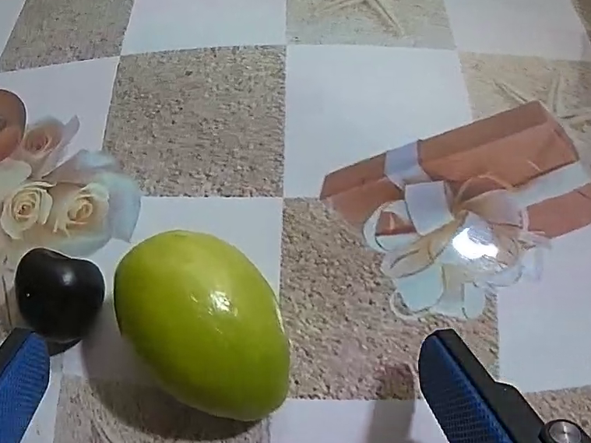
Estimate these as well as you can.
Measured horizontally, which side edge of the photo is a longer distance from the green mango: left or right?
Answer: right
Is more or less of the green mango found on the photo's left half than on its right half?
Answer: more
